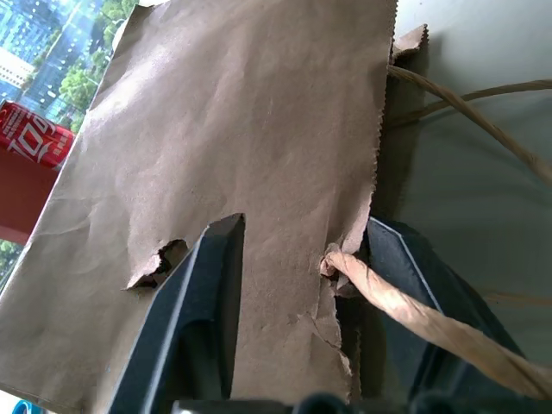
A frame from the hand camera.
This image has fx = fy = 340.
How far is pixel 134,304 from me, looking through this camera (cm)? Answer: 14 centimeters
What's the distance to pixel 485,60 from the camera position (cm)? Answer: 13 centimeters
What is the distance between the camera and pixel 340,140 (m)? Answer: 0.12 meters
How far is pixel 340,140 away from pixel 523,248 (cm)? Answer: 6 centimeters
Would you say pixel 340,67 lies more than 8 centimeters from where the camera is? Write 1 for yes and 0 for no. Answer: 1
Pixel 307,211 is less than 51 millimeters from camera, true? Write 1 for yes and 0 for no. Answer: 0
